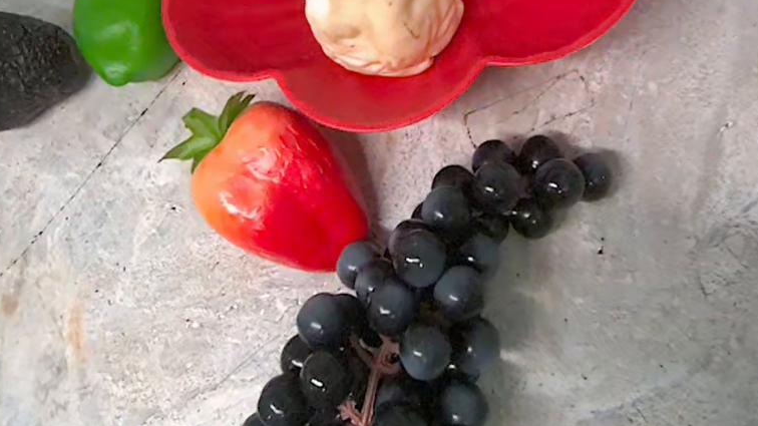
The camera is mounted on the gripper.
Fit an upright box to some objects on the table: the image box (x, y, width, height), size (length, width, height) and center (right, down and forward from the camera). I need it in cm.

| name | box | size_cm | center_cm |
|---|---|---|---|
| red strawberry | [164, 93, 204, 179] | [7.5, 5.0, 4.9] | [-4.1, -1.3, 28.9] |

